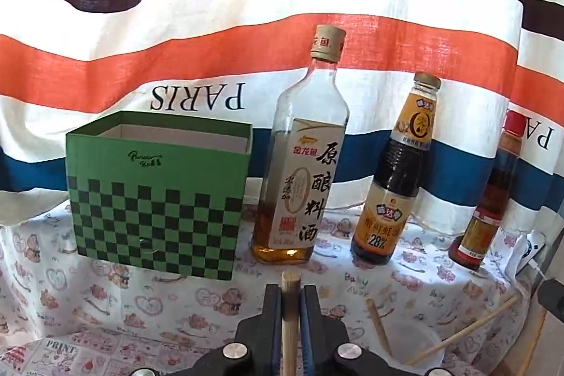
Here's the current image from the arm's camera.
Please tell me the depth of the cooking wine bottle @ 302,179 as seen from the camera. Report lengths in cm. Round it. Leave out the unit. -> 29
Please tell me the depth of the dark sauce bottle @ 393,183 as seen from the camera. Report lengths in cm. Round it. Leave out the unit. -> 33
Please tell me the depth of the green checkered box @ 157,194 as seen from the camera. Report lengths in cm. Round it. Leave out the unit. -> 24
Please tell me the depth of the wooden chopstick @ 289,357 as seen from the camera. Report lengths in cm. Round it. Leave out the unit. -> 12
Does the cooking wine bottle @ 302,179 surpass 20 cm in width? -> no
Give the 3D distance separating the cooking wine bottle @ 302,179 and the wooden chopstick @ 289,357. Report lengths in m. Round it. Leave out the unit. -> 0.19
